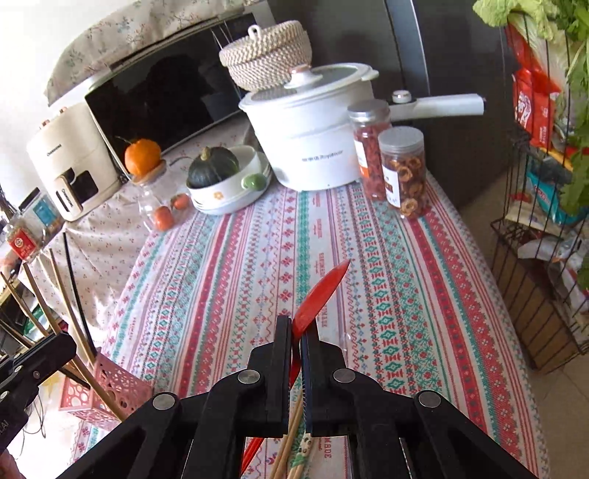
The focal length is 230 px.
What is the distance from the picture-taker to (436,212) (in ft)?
1.18

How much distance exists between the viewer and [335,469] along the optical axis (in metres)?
0.18

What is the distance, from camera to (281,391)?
72mm

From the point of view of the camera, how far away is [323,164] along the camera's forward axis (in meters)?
0.42

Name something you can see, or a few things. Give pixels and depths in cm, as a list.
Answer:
- red plastic spoon [320, 299]: 12.3 cm

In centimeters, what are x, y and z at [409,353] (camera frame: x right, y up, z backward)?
(11.3, -10.5, -23.9)

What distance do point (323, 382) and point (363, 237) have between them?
1.016 ft

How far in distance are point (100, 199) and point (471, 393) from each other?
86.0 centimetres

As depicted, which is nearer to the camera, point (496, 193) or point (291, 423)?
point (291, 423)

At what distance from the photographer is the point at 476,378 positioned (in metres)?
0.19

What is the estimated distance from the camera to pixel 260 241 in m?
0.43

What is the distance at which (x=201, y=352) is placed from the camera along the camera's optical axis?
0.32 meters

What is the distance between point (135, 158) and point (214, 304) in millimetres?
347

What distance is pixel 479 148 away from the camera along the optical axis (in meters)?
0.63

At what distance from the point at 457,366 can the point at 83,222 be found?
0.87m

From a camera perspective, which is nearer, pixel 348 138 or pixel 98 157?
pixel 348 138

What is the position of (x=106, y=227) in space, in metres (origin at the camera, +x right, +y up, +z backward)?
(-0.538, 0.057, -0.639)

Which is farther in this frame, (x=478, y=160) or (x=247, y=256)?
(x=478, y=160)
